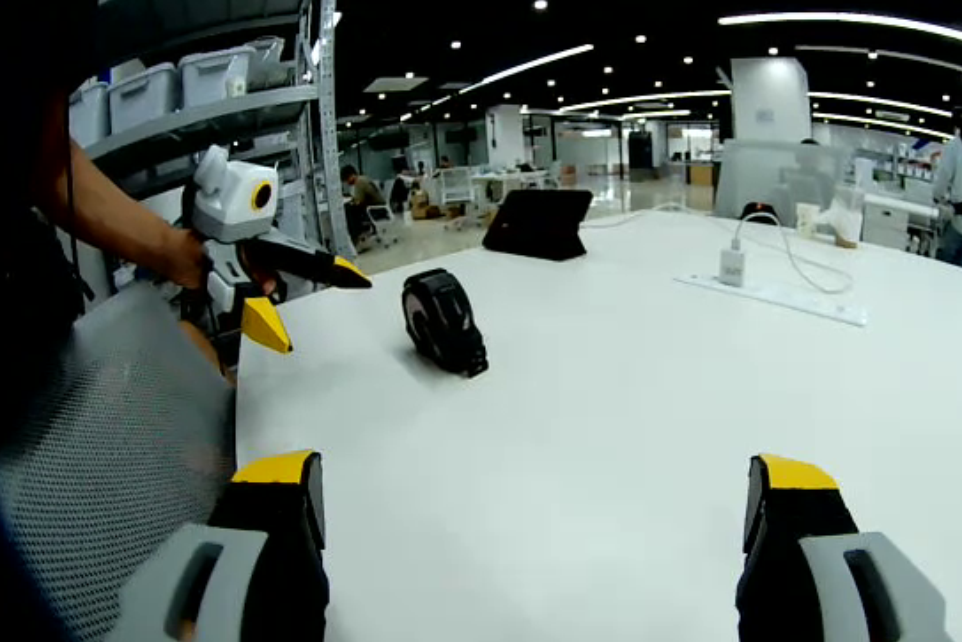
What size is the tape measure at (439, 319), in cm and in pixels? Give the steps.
Actual size ≈ 9.8 cm
Edges: (422, 273), (459, 373)
Apparent size = sqrt((459 - 422)^2 + (373 - 273)^2) = 107 px
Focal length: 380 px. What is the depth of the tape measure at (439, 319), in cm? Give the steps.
Depth = focal length * actual size / apparent size = 380 * 9.8 / 107 = 34.8 cm
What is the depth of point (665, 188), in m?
4.862
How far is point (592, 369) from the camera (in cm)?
32.9
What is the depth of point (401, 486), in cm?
20.1
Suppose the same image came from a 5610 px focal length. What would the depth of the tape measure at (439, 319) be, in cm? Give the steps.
Depth = focal length * actual size / apparent size = 5610 * 9.8 / 107 = 513.8 cm
